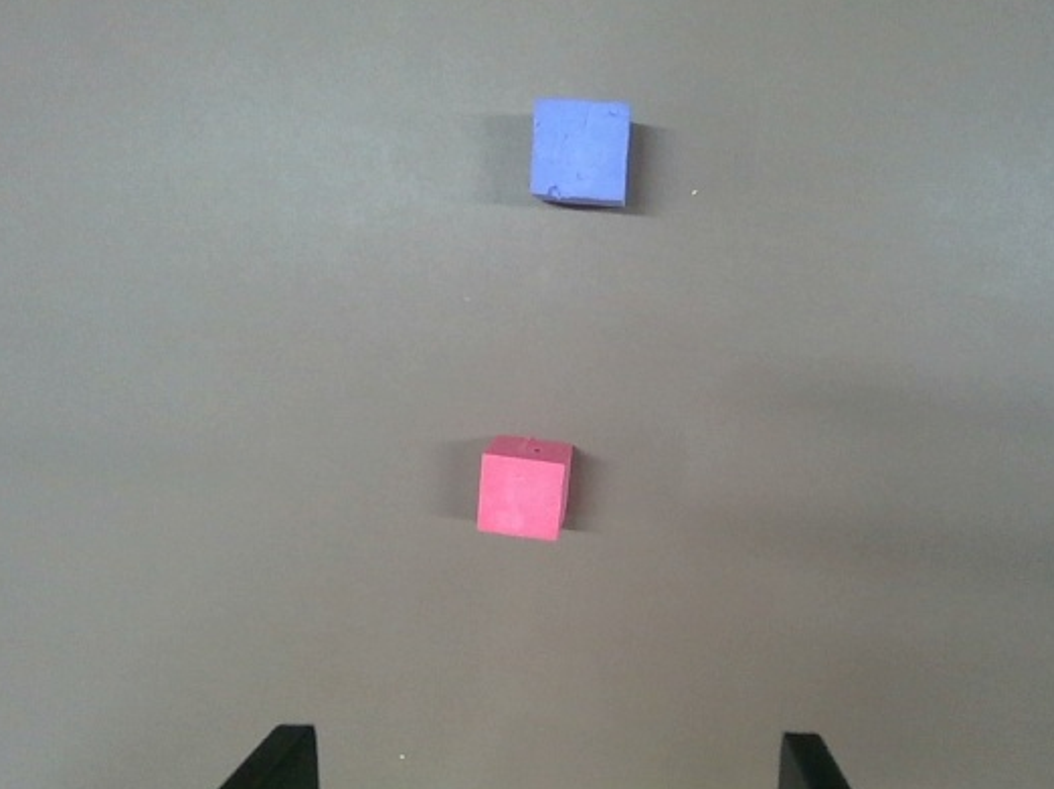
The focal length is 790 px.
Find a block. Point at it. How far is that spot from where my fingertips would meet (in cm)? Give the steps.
Where the fingertips would meet: pixel (549, 776), depth ≈ 16.4 cm
Block: pixel (581, 136), depth ≈ 50.1 cm
Forward = object depth − fingertip depth = 50.1 − 16.4 = 33.7 cm
Right of the fingertips ≈ -0.1 cm
Down from the fingertips ≈ -28.3 cm
Straight-line distance = √(forward² + right² + down²) = √(33.7² + (-0.1)² + (-28.3)²) = 44.0 cm
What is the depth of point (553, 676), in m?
0.67
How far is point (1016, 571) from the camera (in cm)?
62.1
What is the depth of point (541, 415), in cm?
60.9
